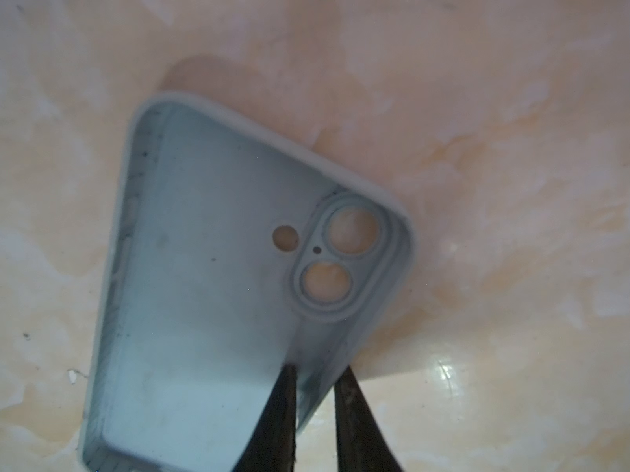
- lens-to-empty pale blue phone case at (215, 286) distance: 3 inches.
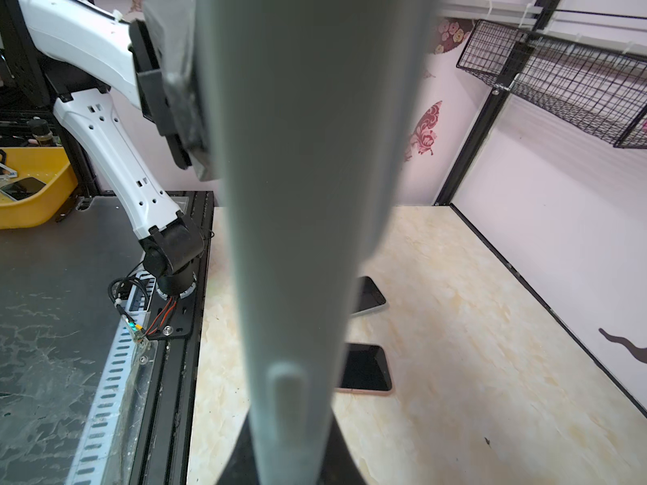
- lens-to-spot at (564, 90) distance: 24 inches.
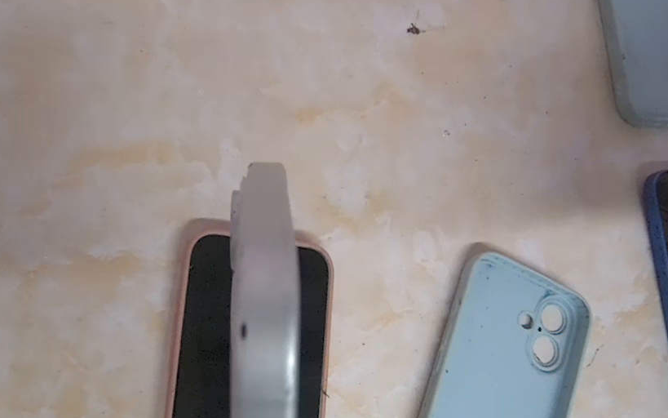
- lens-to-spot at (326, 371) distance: 10 inches.
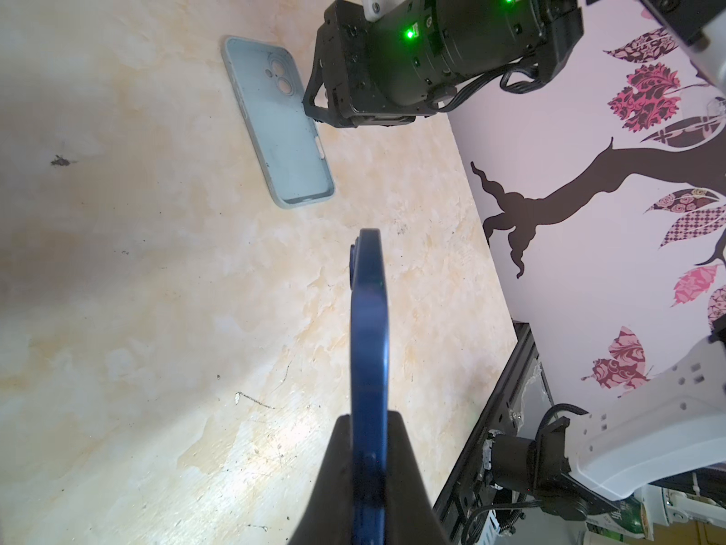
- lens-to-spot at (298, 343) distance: 11 inches.
